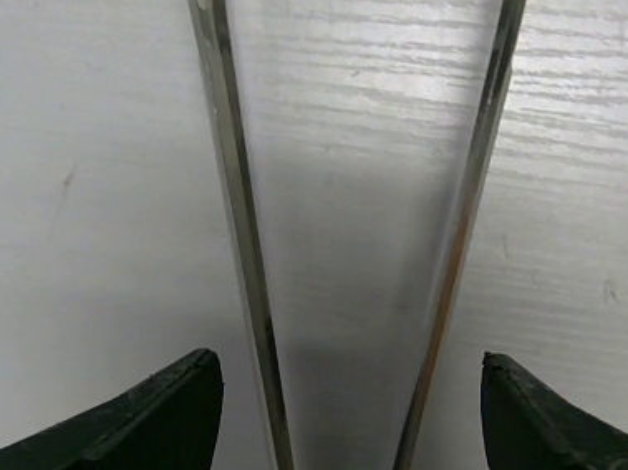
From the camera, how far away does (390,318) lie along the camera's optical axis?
7.08 inches

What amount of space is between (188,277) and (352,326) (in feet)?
0.158

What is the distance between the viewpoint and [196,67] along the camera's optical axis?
0.178 m

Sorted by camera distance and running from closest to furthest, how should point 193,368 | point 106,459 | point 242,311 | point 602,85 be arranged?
1. point 106,459
2. point 193,368
3. point 602,85
4. point 242,311

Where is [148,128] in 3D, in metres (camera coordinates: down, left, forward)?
(-0.028, 0.044, 0.182)

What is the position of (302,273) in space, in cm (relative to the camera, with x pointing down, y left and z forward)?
(1.1, 0.3, 18.2)

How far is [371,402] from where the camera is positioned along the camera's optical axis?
0.602ft

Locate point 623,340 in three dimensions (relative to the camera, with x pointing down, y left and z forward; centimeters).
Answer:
(2.9, -8.6, 17.2)

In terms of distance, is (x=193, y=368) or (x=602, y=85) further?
(x=602, y=85)

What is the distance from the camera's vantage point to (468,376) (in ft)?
0.589

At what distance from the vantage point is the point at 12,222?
0.191m

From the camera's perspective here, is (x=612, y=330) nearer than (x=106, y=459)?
No

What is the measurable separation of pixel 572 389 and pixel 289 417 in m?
0.082

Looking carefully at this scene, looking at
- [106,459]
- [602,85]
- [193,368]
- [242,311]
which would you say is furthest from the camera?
[242,311]

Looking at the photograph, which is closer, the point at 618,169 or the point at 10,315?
the point at 618,169

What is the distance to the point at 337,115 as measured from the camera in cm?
17.5

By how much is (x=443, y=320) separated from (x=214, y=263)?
0.215 feet

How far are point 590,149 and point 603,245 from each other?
2.6cm

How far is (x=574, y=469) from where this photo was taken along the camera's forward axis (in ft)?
0.251

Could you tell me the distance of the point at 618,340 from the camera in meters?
0.173

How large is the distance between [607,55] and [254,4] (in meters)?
0.091

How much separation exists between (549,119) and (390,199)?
46mm

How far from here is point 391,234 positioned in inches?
6.97
